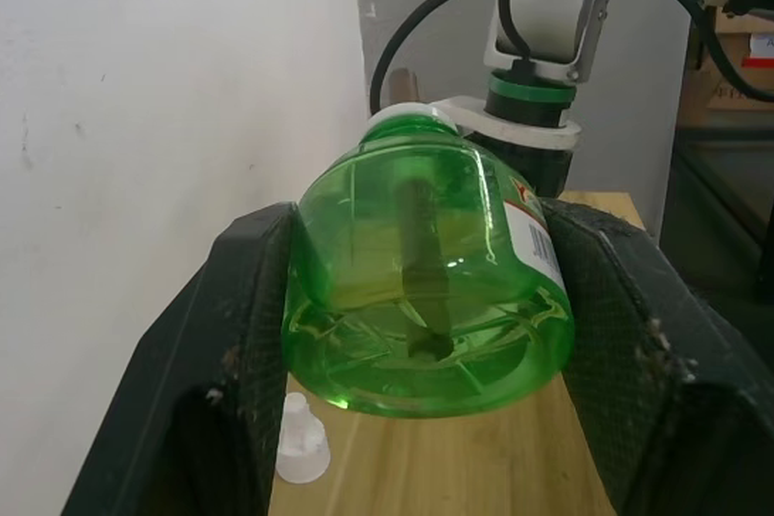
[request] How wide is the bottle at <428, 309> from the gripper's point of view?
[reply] The bottle at <428, 309>: about 4.0 cm.
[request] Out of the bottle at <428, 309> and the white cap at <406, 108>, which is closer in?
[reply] the bottle
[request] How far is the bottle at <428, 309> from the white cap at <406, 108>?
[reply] About 5.3 cm, straight-line.
